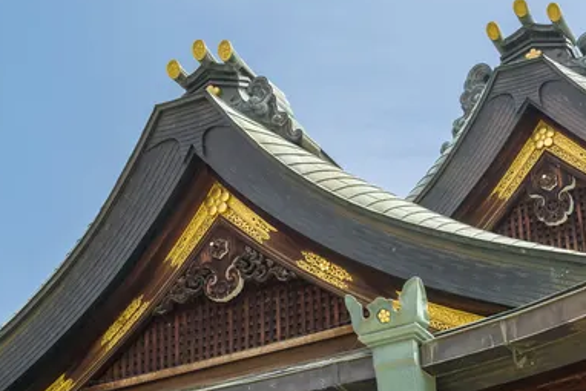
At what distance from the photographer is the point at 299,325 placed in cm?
765

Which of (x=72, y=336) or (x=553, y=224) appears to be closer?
(x=72, y=336)

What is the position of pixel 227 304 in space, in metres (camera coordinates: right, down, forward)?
(-0.43, 0.72, 8.00)

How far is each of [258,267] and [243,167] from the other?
66 cm

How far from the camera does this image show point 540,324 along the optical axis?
5243mm

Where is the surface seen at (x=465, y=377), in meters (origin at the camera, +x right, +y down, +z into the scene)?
(0.80, 0.85, 5.60)

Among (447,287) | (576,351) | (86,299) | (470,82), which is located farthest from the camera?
(470,82)

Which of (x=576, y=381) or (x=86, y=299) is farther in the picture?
(x=86, y=299)

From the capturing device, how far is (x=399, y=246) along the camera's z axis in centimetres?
708

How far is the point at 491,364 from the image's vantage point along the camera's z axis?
5517mm

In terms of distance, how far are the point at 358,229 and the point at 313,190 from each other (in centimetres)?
45

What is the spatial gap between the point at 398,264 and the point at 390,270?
2.3 inches

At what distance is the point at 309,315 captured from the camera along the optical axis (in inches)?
301

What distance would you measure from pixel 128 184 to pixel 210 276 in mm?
868

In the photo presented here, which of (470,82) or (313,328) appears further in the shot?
(470,82)

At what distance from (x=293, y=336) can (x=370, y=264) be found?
2.70 feet

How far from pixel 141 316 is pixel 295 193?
55.3 inches

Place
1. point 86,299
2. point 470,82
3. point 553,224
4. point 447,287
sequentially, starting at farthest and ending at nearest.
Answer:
point 470,82 > point 553,224 > point 86,299 > point 447,287

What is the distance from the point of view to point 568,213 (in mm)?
10648

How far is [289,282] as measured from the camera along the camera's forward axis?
778 cm

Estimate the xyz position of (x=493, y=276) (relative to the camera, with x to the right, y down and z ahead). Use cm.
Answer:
(110, 45, 663)

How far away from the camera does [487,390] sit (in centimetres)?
554

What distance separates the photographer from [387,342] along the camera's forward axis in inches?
224
